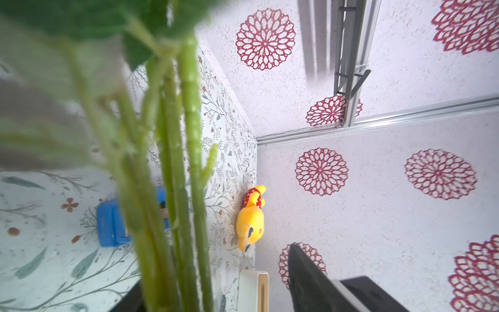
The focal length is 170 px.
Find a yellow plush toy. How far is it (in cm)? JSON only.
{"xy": [250, 229], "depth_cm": 49.0}
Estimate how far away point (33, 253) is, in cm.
16.0
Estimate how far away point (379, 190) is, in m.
0.631
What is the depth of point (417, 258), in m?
0.531
